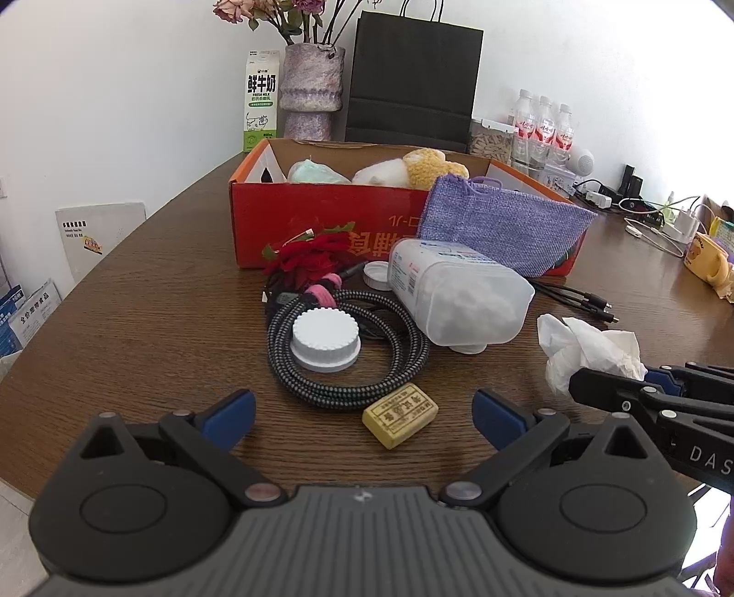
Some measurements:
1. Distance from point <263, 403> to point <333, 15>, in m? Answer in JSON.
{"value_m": 0.68}
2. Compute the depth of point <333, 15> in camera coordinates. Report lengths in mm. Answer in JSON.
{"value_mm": 473}
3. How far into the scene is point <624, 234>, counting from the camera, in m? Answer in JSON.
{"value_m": 0.52}
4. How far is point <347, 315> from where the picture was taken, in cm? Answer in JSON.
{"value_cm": 20}
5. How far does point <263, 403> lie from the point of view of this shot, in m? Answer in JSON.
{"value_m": 0.17}
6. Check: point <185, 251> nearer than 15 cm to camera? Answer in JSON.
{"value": false}
